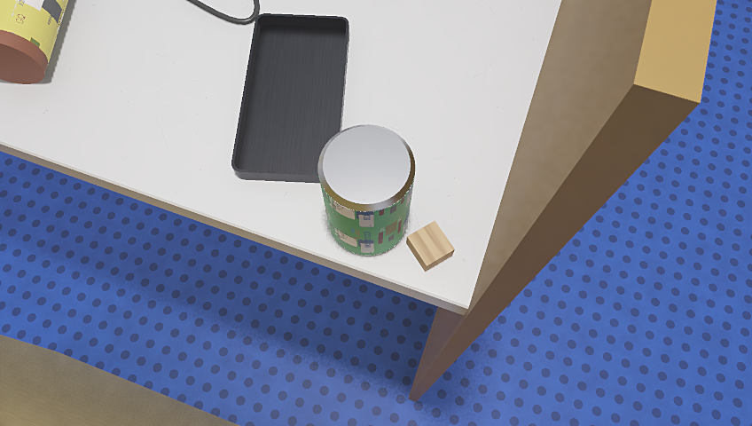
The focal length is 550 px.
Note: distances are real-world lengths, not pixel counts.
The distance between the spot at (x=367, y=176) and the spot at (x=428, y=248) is 10.9 cm.
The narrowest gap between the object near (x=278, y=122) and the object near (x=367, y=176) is 1.4 cm.
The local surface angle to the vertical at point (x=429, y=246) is 90 deg.
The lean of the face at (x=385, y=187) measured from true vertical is 90 deg.
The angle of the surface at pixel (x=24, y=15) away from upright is 48 deg.
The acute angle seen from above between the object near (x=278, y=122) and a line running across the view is 87 deg.
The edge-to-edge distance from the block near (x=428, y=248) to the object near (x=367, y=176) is 0.5 cm.
